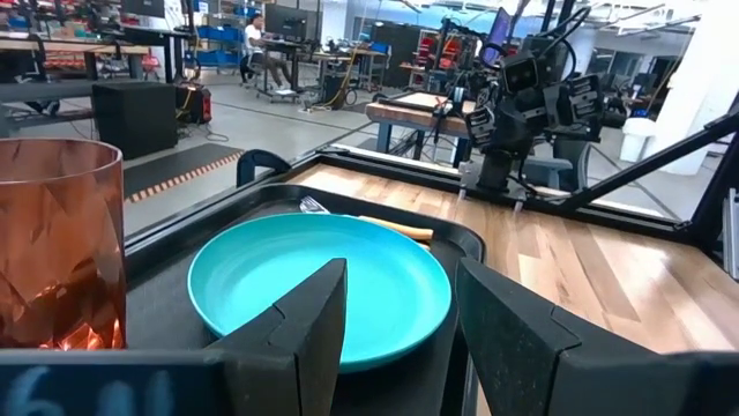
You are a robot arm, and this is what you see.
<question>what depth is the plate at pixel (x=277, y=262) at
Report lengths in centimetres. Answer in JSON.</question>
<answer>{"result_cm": 40.3}</answer>
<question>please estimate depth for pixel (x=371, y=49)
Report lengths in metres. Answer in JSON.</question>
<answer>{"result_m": 5.196}</answer>
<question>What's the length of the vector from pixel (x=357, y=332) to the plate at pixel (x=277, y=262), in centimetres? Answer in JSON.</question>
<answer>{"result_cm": 12.3}</answer>
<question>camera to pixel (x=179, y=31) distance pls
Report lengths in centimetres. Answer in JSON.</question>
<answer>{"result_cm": 382.6}</answer>
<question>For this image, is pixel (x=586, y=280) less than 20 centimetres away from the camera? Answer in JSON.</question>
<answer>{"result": false}</answer>
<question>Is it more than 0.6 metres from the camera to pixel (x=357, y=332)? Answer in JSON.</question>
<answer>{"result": false}</answer>
